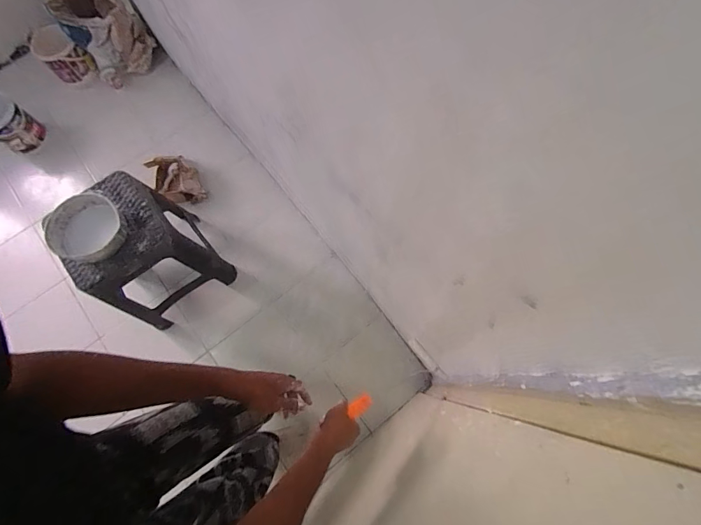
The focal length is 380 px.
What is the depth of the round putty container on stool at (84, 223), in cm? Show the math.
Edge pixels: (42, 228), (126, 228)
Physical span across the line of sight: about 22.7 cm
Span in pixels = 126 - 42 = 84 px
Depth = focal length * physical span / span in pixels = 380 * 22.7 / 84 = 102.7 cm
